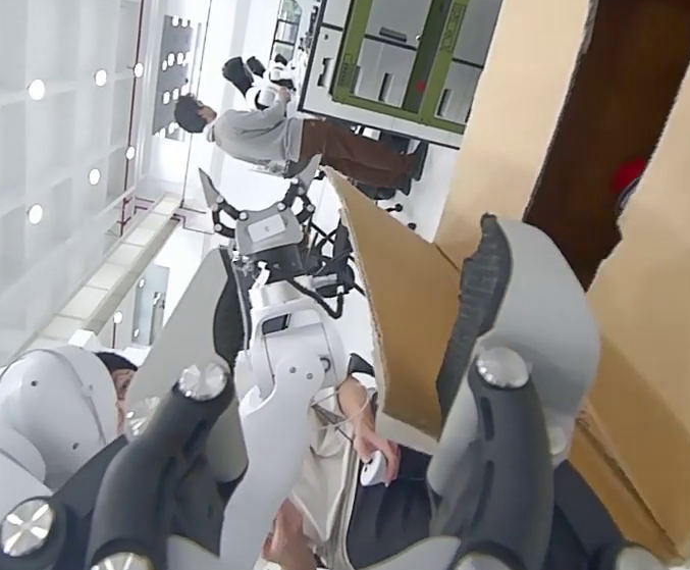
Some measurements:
Depth-wise, pixel (397,9) or pixel (28,411): which comes first? pixel (28,411)
Depth-wise, pixel (358,152) or pixel (87,359): which comes first? pixel (87,359)
Depth-wise, pixel (379,156) or pixel (181,222): which comes first? pixel (379,156)
Tell me how far into the scene pixel (0,486) sits, measured from the camera. Give it in m. Number only. 0.33
